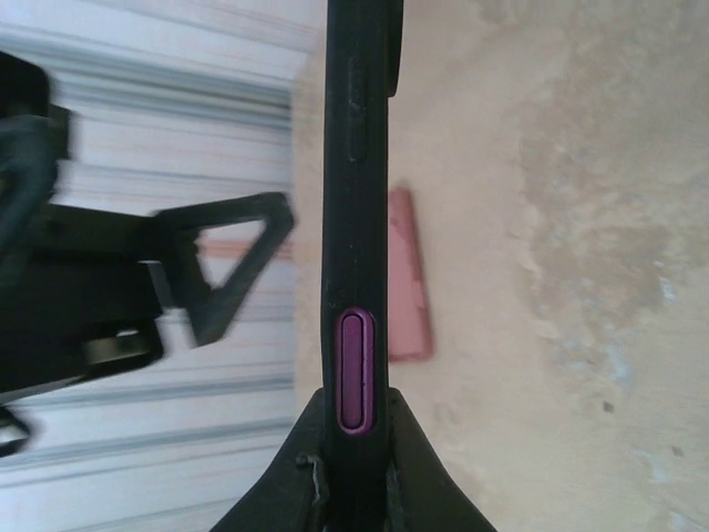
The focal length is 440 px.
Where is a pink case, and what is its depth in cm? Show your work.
Position in the image: (410, 320)
Endpoints: (403, 188), (411, 359)
Span in pixels = √((411 − 403)² + (359 − 188)²) = 171 px
True span ≈ 14.6 cm
Depth = focal length × true span / span in pixels = 440 × 14.6 / 171 = 37.6 cm
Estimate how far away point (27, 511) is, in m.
0.59
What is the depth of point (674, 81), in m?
0.18
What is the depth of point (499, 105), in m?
0.28
